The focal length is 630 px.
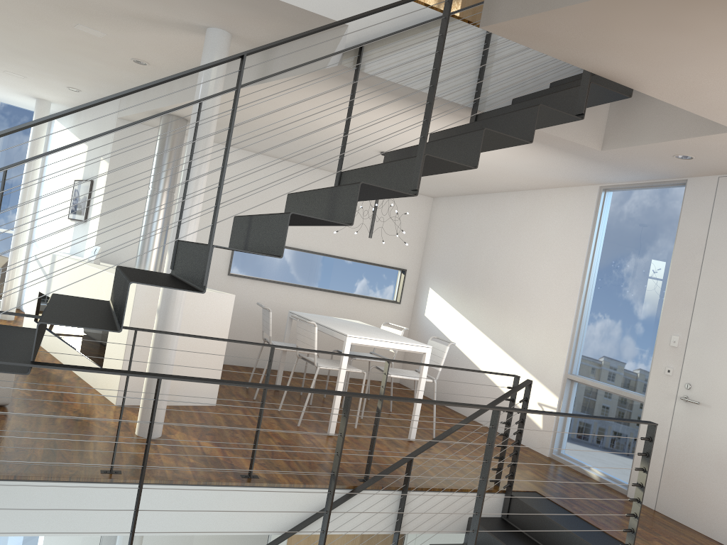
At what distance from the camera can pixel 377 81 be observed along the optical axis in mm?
3389

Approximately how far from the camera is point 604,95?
9.40 ft

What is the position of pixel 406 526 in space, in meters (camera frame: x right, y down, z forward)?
(0.25, 1.37, 3.65)

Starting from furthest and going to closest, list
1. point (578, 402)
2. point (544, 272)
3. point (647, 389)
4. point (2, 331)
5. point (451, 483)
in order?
1. point (544, 272)
2. point (578, 402)
3. point (647, 389)
4. point (451, 483)
5. point (2, 331)

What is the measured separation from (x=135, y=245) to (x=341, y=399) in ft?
8.13

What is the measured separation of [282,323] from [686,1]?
5247mm

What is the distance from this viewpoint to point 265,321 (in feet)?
17.6

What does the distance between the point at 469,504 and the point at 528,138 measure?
2.26 m

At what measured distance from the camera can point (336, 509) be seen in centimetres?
345

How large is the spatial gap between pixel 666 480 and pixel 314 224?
2963 millimetres

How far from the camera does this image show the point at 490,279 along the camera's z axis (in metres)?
6.06

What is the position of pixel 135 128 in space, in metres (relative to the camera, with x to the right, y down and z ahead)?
(-2.16, -1.52, 5.97)

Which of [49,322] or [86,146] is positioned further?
[86,146]

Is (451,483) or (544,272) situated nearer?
(451,483)

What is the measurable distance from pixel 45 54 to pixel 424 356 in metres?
3.75

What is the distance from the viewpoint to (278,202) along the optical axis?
6590 mm

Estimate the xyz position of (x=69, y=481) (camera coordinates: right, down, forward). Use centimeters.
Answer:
(-136, 89, 290)

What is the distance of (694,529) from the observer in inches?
150

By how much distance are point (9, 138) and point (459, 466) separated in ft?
21.6

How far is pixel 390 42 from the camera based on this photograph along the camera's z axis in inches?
131

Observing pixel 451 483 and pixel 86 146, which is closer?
pixel 451 483

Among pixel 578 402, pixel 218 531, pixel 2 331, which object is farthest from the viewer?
pixel 578 402

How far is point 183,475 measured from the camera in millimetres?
3179
